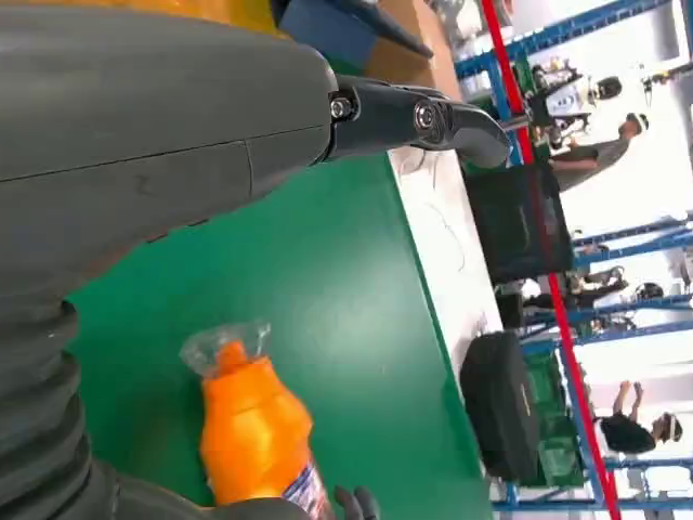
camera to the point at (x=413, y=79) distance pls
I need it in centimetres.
73.4 cm
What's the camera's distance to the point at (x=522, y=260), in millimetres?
1601 mm
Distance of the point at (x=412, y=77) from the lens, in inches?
29.0 in
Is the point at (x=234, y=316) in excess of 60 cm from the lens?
no
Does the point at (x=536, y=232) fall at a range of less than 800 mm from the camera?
no
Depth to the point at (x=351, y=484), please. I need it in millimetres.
492 mm
